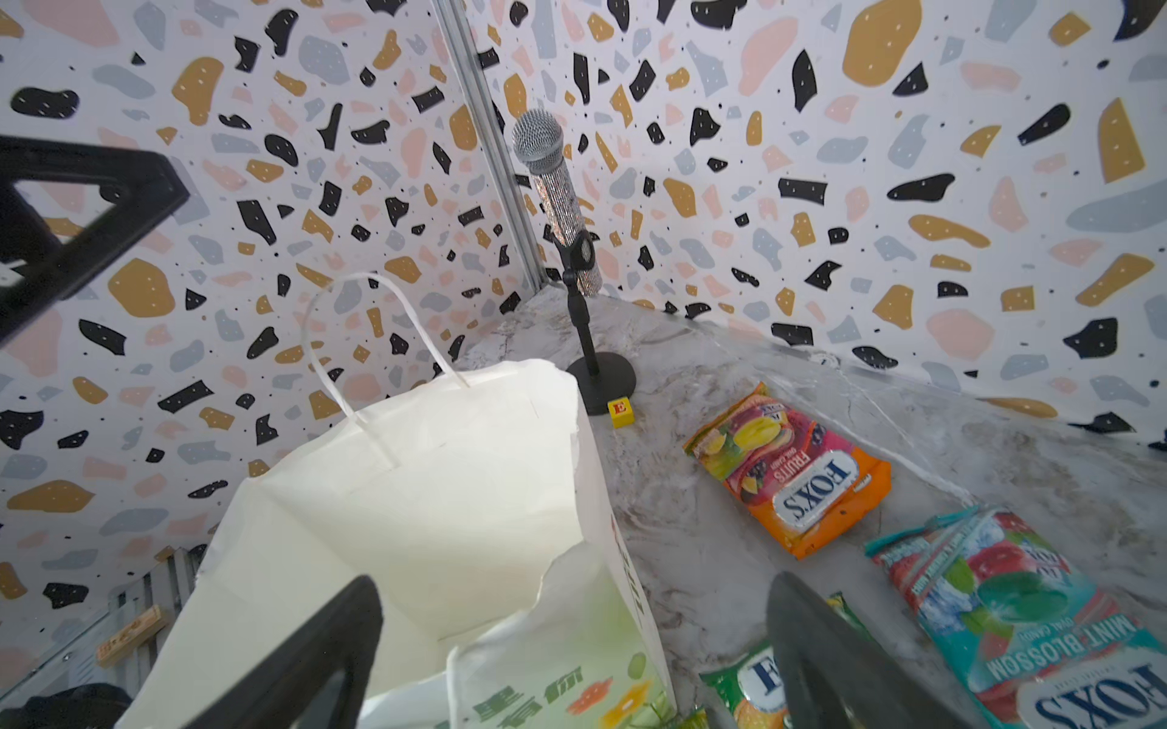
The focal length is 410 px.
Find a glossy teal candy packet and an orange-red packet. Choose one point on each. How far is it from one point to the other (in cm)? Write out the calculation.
Glossy teal candy packet: pixel (1059, 664), depth ≈ 27.1 cm
Orange-red packet: pixel (808, 482), depth ≈ 40.6 cm
Difference in the image plane ≈ 11.8 cm
Depth difference = 40.6 - 27.1 = 13.5 cm
Distance = √(difference in the image plane² + depth difference²) = √(11.8² + 13.5²) = 17.9 cm
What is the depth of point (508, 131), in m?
0.732
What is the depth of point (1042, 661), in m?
0.274
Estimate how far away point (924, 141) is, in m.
0.380
